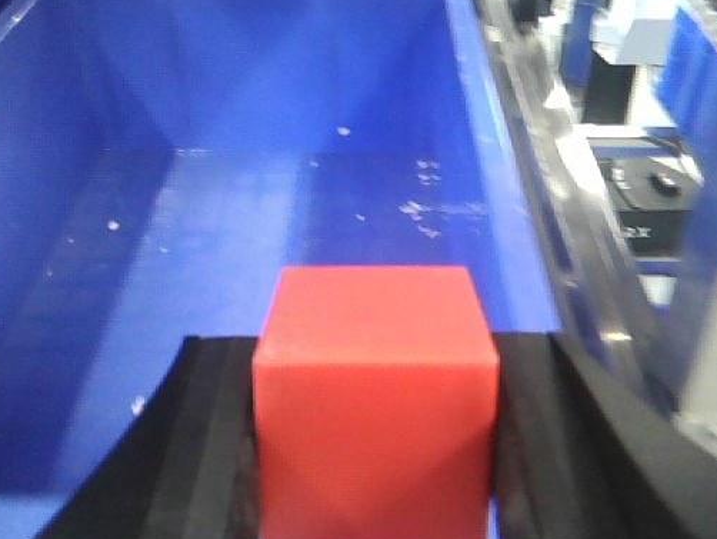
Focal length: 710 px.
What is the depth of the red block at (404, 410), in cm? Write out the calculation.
Physical size ≈ 3.3 cm
Endpoints: (253, 410), (497, 410)
Apparent size = 497 − 253 = 244 px
Depth = focal length × physical size ÷ apparent size = 710 × 3.3 ÷ 244 = 9.6 cm
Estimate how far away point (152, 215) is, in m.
0.60
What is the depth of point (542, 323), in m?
0.30
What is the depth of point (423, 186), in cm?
63.9
